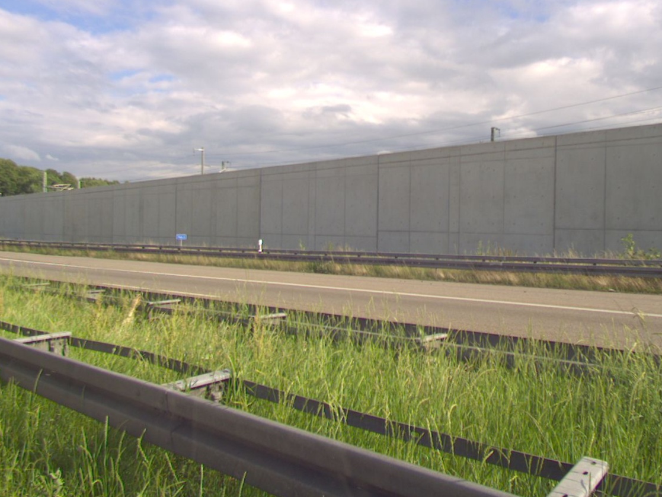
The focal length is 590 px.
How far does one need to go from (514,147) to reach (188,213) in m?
26.4

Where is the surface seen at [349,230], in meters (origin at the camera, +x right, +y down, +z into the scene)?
(1.11, -1.00, 33.04)

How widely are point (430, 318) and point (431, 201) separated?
1843 centimetres

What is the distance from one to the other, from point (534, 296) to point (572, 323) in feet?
16.8

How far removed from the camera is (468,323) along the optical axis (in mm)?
10384

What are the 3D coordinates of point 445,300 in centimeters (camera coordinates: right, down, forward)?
(284, 124, 1440)

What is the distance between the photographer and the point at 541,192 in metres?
25.0

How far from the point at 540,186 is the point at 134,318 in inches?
840

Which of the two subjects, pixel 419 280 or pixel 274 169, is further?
pixel 274 169

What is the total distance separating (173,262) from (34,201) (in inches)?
1520

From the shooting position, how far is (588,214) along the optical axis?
77.3 ft

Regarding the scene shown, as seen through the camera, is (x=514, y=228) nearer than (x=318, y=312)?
No

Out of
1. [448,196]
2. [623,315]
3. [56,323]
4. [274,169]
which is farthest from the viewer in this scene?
[274,169]

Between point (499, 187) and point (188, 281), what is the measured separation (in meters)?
14.2

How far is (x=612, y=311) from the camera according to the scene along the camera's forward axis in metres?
12.0

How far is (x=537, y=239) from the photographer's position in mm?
25211

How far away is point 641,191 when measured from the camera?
2208 centimetres

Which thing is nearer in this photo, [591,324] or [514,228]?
[591,324]

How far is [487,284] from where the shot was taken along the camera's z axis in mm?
19893

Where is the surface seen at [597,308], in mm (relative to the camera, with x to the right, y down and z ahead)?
(5842, 1292, 12587)

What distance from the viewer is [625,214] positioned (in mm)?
22523

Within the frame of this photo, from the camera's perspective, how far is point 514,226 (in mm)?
25968

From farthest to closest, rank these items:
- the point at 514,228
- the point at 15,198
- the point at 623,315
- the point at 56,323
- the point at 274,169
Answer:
the point at 15,198 > the point at 274,169 > the point at 514,228 > the point at 623,315 > the point at 56,323
